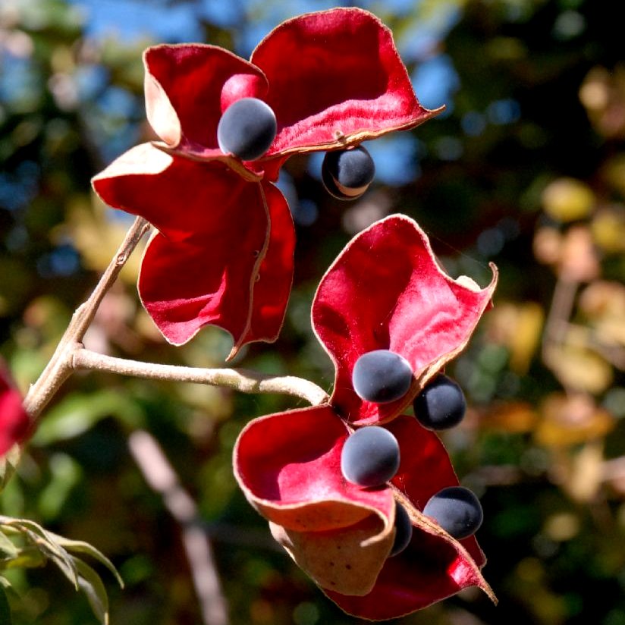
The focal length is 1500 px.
The dark blue-black seed at (370, 456) width? In millimeters, please. No need to be exact. Tell me briefly. Answer: About 10 mm across.
How far does the thin twig at (200, 375) lie from the point of view of this shot? In millimeters, please. No need to be exact. Tell me briefly. Answer: It's about 257 mm away.
length the thin twig at (200, 375) please
In millimeters, please. No need to be exact. Tell me briefly. Answer: My estimate is 45 mm.
I'd like to know the distance between the dark blue-black seed at (370, 456) and the thin twig at (200, 375). In millimeters, please. No need to be exact. Tell me briefly. Answer: About 32 mm apart.
